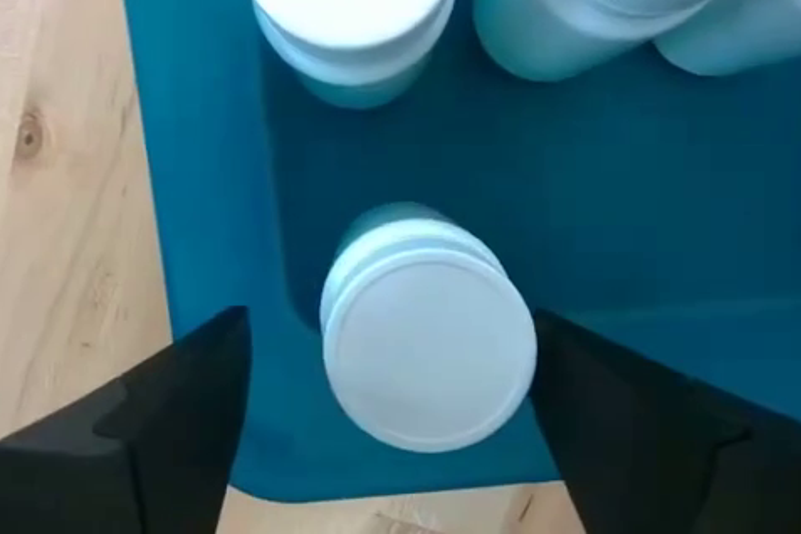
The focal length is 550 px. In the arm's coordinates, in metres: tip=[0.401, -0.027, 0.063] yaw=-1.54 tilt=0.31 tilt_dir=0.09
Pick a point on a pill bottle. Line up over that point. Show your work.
Pill bottle: at (427, 346)
Where the gripper would land: (389, 331)
Error right in the picture ≈ 0.005 m
Error up in the picture ≈ 0.002 m
Picture right, in the arm's axes = (cos(yaw), sin(yaw)) = (cos(-1.54), sin(-1.54)) = (0.031, -1.000)
Picture up, in the arm's axes = (-sin(yaw), cos(yaw)) = (1.000, 0.031)
Move = error right × picture right + error up × picture up = 0.005 × (0.031, -1.000) + 0.002 × (1.000, 0.031) = (0.002, -0.005) m
New position = tip + move = (0.401, -0.027) + (0.002, -0.005) = (0.403, -0.032) m
Length of the move = √(0.002² + (-0.005)²) = 0.005 m
Lined up before the move (within 0.02 m)? 0.005 < 0.02, so yes
